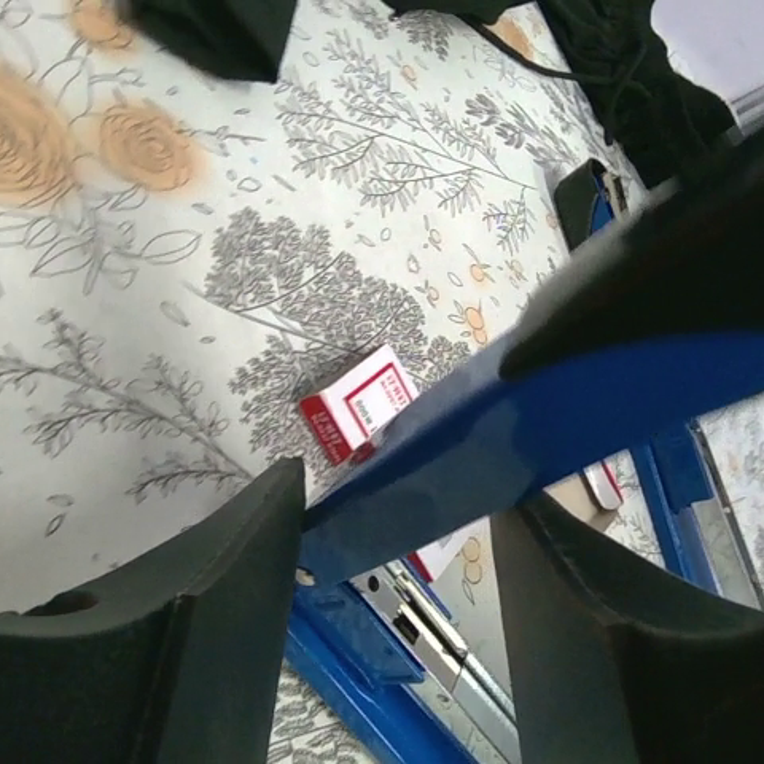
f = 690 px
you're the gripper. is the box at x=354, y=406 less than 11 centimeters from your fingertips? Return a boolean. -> true
